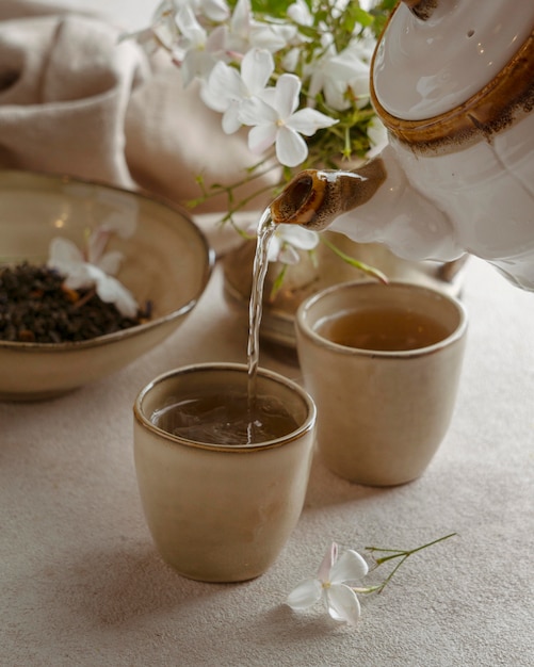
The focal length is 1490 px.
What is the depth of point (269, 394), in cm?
64.9
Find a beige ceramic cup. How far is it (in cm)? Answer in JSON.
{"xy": [222, 481], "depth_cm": 59.9}
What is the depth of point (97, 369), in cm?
73.4
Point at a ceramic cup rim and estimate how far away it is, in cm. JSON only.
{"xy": [214, 446], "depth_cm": 59.4}
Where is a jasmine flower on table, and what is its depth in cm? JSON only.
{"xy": [343, 580], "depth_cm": 62.7}
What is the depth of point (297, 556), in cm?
66.3
